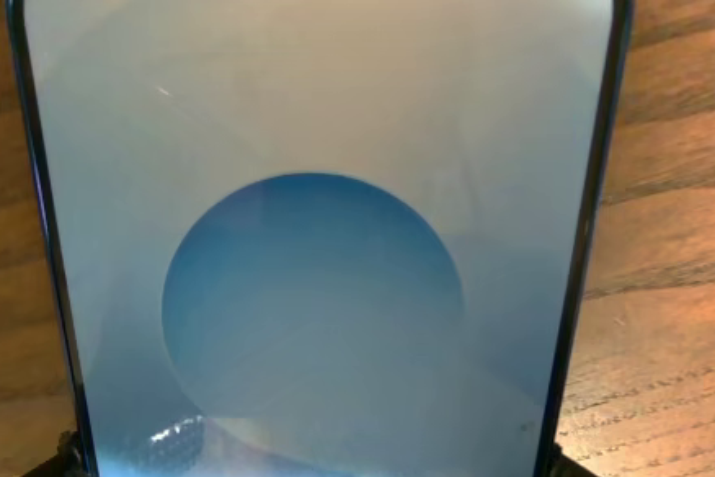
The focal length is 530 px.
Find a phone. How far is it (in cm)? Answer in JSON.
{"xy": [317, 162], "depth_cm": 7.1}
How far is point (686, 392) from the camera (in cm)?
9.1
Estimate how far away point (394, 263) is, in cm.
7.6
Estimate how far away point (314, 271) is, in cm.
7.6
